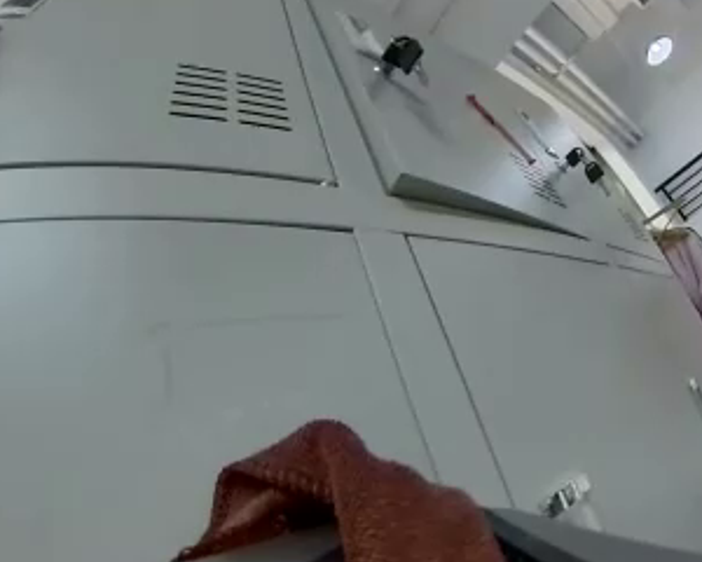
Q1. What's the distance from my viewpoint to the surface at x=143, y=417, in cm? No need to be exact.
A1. Its depth is about 9cm.

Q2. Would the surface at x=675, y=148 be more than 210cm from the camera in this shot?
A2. yes

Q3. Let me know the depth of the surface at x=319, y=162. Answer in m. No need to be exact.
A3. Somewhere near 0.19m.

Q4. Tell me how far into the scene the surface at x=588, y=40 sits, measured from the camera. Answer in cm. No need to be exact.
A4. 348cm, roughly.

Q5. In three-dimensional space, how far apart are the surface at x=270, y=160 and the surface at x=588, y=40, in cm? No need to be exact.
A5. About 539cm apart.

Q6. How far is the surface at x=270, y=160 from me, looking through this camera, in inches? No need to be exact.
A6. It's roughly 7in from the lens.

